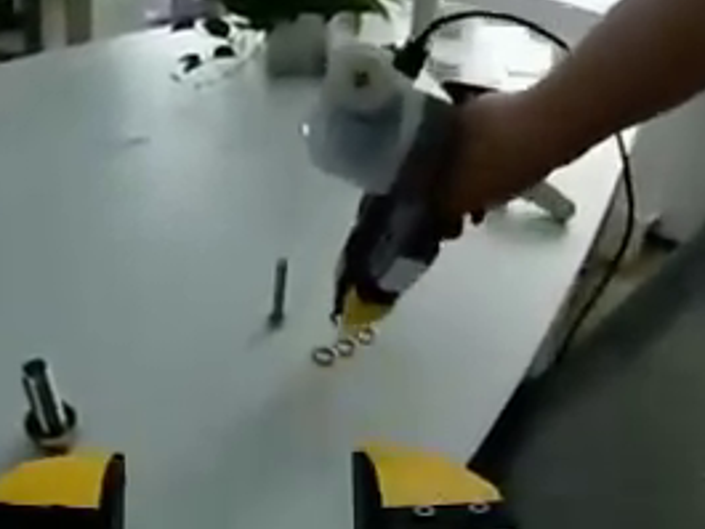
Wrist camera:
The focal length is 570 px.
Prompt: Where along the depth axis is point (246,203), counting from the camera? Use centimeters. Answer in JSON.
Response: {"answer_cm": 60.7}

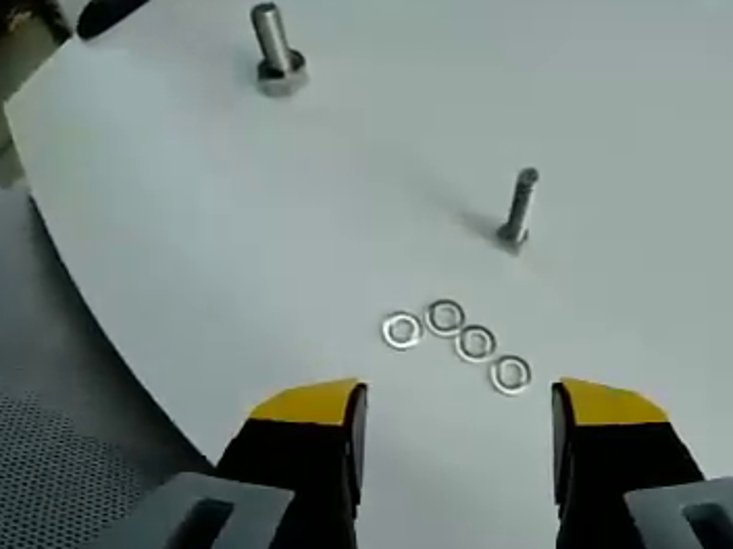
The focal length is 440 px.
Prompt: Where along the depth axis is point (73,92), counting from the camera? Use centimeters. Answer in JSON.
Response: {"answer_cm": 35.1}

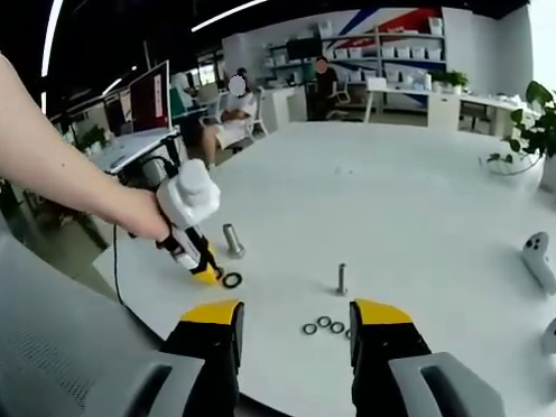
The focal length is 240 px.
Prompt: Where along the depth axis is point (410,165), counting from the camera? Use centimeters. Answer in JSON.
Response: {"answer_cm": 61.8}

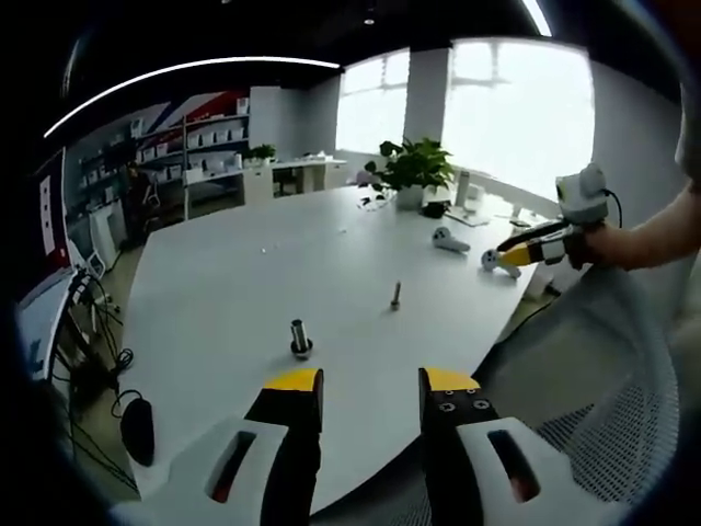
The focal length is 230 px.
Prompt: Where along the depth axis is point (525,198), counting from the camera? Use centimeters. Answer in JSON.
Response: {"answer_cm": 212.4}

